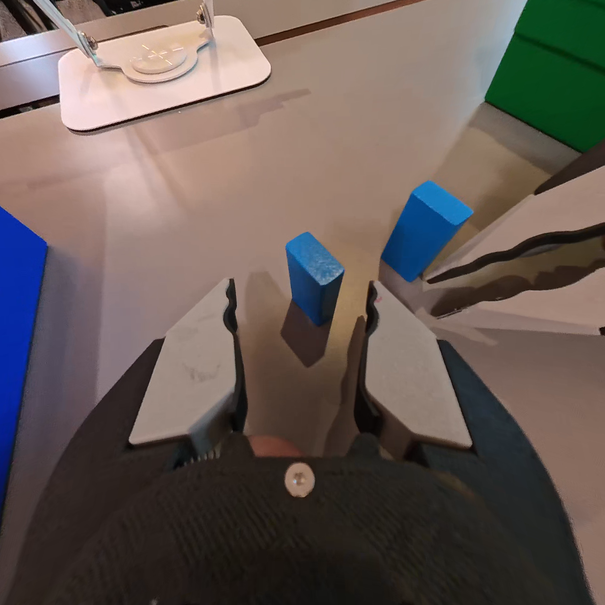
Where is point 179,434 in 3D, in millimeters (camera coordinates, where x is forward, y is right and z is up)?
(61, -30, -32)

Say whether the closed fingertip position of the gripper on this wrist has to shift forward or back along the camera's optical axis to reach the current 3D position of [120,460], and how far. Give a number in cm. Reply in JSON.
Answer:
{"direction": "back", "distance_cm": 9.6}

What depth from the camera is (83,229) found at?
20.8 cm

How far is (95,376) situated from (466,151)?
340 millimetres

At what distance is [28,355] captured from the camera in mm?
167

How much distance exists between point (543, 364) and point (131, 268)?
0.286 meters

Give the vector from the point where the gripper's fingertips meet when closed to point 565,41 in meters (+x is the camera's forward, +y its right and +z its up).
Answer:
(0.037, 0.197, 0.180)

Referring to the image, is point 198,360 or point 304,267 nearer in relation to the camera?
point 198,360

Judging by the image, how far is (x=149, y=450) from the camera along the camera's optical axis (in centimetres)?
5.8

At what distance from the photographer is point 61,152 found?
0.246m

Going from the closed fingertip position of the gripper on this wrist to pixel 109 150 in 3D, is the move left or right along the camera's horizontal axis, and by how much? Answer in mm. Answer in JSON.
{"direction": "left", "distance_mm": 186}

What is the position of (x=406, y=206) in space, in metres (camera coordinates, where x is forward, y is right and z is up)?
(0.141, 0.058, 0.053)

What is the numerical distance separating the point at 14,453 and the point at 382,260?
25.6 centimetres

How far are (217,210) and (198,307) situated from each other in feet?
0.444

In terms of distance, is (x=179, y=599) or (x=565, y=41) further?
(x=565, y=41)

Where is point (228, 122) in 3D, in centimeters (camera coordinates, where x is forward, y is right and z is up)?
(25.6, -7.5, 18.2)

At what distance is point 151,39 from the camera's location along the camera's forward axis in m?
0.315

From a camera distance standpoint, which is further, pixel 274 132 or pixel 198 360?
pixel 274 132

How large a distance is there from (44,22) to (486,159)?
6.290 feet

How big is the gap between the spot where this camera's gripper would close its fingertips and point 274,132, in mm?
181

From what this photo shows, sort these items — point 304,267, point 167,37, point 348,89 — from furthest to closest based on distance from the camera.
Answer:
point 167,37, point 348,89, point 304,267

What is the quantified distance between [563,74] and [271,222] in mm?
259

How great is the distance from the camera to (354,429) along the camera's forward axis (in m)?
0.145

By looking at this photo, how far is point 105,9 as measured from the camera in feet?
3.847

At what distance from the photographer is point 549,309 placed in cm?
11.5

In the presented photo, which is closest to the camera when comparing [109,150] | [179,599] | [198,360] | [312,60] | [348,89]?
[179,599]

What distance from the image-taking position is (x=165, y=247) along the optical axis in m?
0.199
